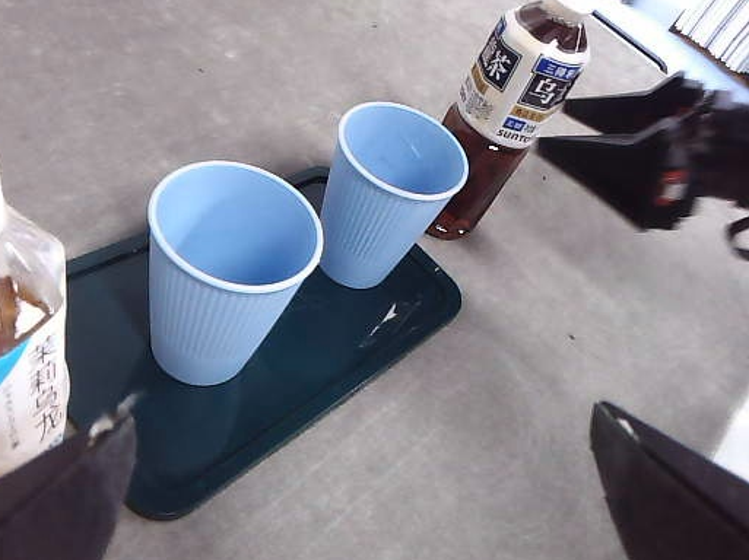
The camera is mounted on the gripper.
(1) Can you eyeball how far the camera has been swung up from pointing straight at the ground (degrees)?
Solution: 44
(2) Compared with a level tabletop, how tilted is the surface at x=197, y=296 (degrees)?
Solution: 85
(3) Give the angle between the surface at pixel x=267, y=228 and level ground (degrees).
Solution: 78
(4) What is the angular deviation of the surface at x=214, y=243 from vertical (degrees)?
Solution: 10
